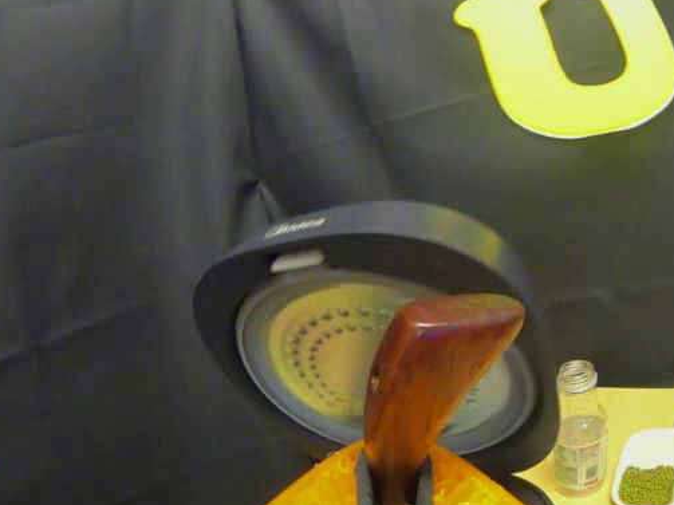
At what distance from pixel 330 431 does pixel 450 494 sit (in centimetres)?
23.5

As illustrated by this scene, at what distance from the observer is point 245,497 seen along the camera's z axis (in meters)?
0.80

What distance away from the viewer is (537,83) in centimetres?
58.2

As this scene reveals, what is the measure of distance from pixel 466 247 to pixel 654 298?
1.892 feet

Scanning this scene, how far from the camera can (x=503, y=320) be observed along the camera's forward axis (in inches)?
3.70

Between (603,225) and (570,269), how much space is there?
10.1 cm

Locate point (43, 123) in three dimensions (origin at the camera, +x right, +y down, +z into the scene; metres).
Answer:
(-0.592, -0.285, 0.673)

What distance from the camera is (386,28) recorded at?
736mm

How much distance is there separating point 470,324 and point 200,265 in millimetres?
841

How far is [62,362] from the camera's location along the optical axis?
2.115 feet

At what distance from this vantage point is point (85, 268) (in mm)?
712

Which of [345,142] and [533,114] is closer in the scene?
[533,114]

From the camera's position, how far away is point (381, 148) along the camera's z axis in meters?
0.79

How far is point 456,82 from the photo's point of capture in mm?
677

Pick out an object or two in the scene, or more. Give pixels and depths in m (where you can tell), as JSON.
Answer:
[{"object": "small glass jar", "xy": [579, 429]}, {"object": "wooden spoon", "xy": [432, 369], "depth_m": 0.093}]

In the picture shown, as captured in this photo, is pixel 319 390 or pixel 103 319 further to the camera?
pixel 103 319

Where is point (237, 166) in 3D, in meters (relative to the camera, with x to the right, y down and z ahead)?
(-0.230, -0.220, 0.957)
